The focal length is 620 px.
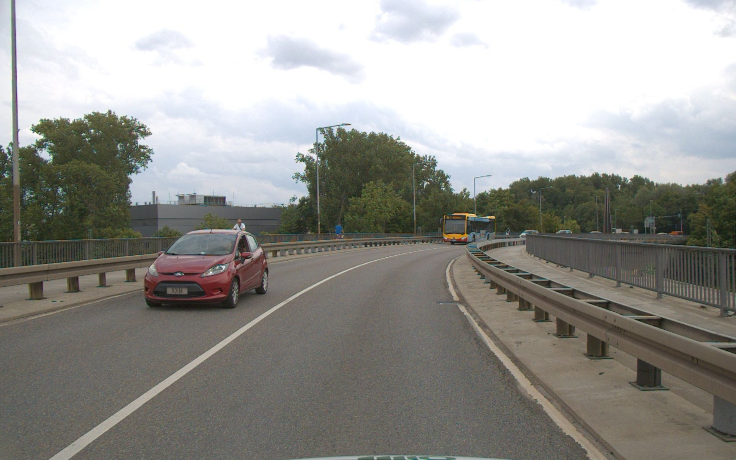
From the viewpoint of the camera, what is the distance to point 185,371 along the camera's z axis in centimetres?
635

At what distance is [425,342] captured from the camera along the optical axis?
8295 millimetres

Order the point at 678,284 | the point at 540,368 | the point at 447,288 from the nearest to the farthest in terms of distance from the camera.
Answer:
the point at 540,368
the point at 678,284
the point at 447,288

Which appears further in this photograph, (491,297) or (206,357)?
(491,297)

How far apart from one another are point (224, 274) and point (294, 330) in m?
3.34

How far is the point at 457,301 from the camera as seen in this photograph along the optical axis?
1328cm

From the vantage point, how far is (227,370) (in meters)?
6.46

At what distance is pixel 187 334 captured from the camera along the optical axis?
8634 millimetres

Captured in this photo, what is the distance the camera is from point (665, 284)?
11.7m

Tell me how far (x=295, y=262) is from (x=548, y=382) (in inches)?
819

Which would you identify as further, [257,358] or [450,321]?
[450,321]

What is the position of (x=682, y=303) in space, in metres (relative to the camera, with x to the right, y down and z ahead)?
(5.27, 1.26, 10.57)

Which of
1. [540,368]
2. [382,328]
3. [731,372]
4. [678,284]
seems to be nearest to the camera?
[731,372]

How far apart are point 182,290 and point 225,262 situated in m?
0.94

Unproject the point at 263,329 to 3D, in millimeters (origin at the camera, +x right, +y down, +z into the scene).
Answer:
(-1632, 1456, 9119)

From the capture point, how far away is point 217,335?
8.41 m

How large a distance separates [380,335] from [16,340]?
4853 millimetres

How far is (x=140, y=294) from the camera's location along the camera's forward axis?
1344 cm

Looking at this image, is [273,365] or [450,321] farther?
[450,321]

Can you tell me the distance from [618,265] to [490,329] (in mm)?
6538

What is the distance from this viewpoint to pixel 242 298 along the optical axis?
12.2 meters

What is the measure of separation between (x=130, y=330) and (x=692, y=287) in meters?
9.11

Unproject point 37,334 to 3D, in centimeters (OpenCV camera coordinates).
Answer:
(-466, 143, 856)
